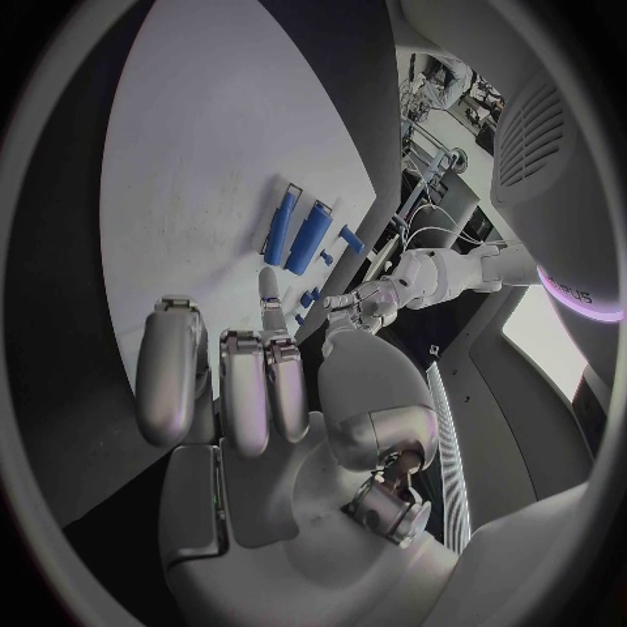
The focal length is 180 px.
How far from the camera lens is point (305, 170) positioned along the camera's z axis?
0.138m

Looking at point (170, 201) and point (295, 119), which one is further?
point (295, 119)

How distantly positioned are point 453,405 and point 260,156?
2.805m

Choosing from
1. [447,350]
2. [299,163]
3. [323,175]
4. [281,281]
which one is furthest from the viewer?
[447,350]

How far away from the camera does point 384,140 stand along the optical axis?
0.677ft

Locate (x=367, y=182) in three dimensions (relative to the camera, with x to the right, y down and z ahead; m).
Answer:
(0.097, -0.174, 0.252)

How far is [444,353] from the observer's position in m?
2.772

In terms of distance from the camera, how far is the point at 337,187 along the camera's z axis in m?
0.194

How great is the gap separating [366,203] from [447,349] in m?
3.611

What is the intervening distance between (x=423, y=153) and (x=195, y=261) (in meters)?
3.121

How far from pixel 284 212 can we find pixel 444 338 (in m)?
3.774

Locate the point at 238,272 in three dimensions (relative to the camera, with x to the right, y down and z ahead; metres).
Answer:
(-0.067, -0.030, 0.154)

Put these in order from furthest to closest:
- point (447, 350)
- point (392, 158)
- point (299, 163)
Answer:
point (447, 350), point (392, 158), point (299, 163)

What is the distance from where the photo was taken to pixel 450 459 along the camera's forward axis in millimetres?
1223

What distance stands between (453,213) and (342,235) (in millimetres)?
1434

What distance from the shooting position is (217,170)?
3.22 inches

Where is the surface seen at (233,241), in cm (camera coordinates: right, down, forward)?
(-6.1, -4.6, 12.7)

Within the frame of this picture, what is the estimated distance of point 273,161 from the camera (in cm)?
10.8

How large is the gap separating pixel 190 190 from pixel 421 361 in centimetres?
394.6

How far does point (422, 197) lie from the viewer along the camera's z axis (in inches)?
45.58

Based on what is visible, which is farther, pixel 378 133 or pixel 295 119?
pixel 378 133

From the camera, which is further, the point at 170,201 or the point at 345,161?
the point at 345,161

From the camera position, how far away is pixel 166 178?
6.1cm
